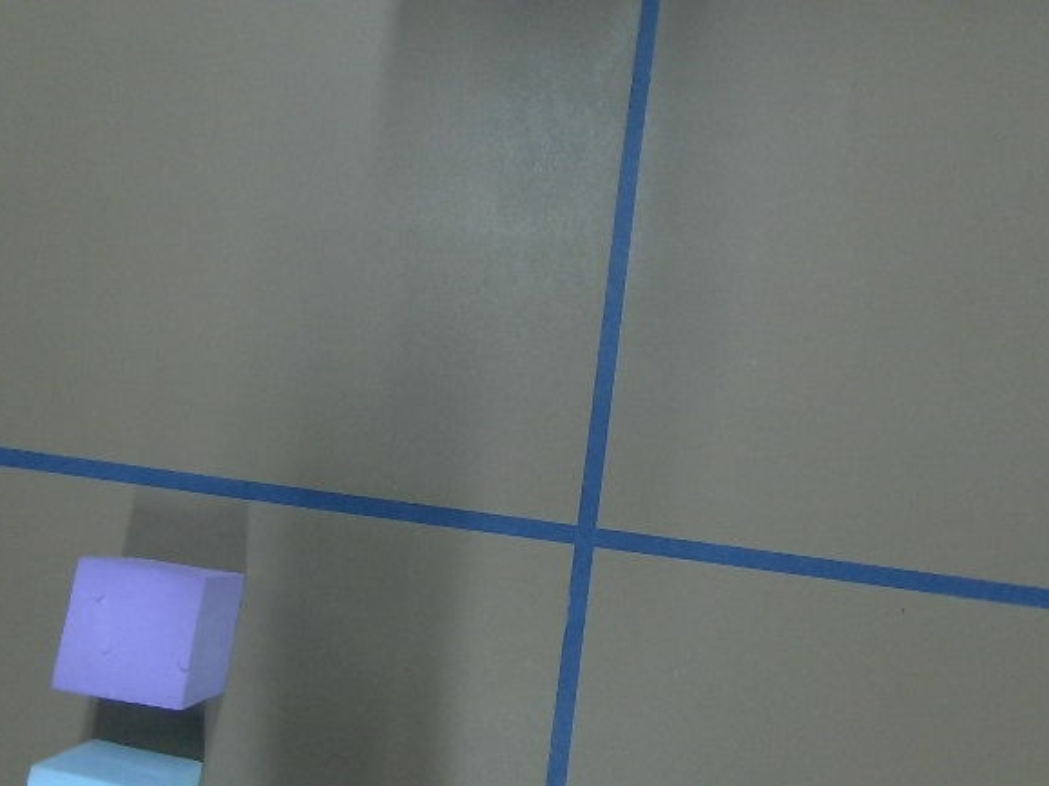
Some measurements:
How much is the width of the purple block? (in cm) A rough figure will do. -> 8 cm
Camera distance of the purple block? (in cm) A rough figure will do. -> 38 cm
